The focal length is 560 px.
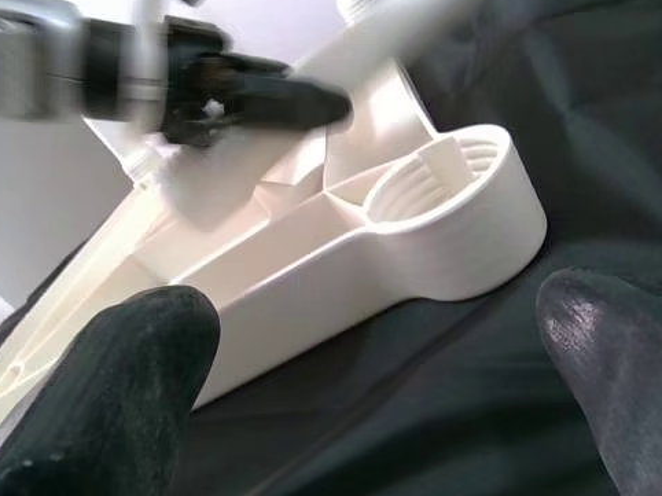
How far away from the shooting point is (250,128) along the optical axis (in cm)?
26.5

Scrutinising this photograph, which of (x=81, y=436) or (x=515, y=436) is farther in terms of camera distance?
(x=515, y=436)

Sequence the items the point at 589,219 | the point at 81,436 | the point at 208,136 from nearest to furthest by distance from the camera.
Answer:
the point at 81,436 → the point at 589,219 → the point at 208,136

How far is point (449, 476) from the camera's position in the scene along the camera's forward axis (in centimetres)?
13.0

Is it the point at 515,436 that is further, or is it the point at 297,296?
the point at 297,296

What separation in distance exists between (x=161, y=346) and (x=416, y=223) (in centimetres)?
11.2

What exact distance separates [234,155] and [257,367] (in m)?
0.109

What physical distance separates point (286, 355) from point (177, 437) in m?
0.139

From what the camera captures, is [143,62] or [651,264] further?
[143,62]

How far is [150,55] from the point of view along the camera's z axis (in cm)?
23.2

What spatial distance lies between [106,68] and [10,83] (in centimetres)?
3.9

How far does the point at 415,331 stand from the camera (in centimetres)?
18.9

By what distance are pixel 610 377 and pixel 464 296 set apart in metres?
0.107

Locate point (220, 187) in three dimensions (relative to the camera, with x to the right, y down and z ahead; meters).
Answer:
(-0.057, -0.032, 0.283)

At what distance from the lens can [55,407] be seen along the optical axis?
63mm

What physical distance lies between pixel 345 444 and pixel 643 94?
18.1 cm

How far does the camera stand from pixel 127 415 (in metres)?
0.068

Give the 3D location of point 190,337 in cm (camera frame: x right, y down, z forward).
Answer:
(-2.3, 1.5, 9.0)

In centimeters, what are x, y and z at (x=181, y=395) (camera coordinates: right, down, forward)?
(-2.3, 2.3, 8.5)

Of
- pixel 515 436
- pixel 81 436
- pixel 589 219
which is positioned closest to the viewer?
pixel 81 436

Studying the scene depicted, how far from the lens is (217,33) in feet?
0.873

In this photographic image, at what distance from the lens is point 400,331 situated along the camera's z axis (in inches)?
7.64

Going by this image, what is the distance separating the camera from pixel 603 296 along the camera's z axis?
0.266ft
